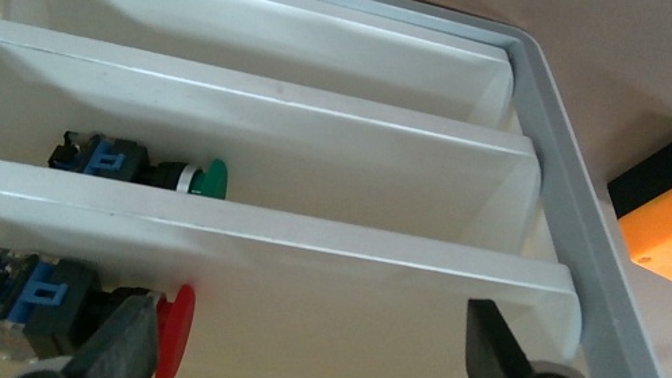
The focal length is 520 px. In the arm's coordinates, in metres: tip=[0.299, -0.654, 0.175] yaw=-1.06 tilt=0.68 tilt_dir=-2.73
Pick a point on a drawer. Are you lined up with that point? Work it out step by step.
Drawer: at (315, 259)
Spot straight below the gripper: (321, 258)
Offset right in the picture ≈ -0.002 m
Offset up in the picture ≈ -0.001 m
Picture right, in the arm's axes = (cos(yaw), sin(yaw)) = (cos(-1.06), sin(-1.06)) = (0.489, -0.872)
Picture up, in the arm's axes = (-sin(yaw), cos(yaw)) = (0.872, 0.489)
Move = offset right × picture right + offset up × picture up = -0.002 × (0.489, -0.872) + (-0.001) × (0.872, 0.489) = (-0.002, 0.001) m
Goal = tip + move = (0.299, -0.654) + (-0.002, 0.001) = (0.297, -0.653) m
Length of the move = √((-0.002)² + 0.001²) = 0.002 m
Lined up (within 0.02 m)? 0.002 < 0.02, so yes
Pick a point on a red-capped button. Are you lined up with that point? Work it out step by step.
Red-capped button: at (58, 308)
Spot straight below the gripper: (321, 258)
Offset right in the picture ≈ -0.097 m
Offset up in the picture ≈ -0.020 m
Picture right, in the arm's axes = (cos(yaw), sin(yaw)) = (cos(-1.06), sin(-1.06)) = (0.489, -0.872)
Picture up, in the arm's axes = (-sin(yaw), cos(yaw)) = (0.872, 0.489)
Move = offset right × picture right + offset up × picture up = -0.097 × (0.489, -0.872) + (-0.020) × (0.872, 0.489) = (-0.065, 0.075) m
Goal = tip + move = (0.299, -0.654) + (-0.065, 0.075) = (0.234, -0.579) m
Length of the move = √((-0.065)² + 0.075²) = 0.099 m
Lined up (within 0.02 m)? 0.099 ≥ 0.02, so no
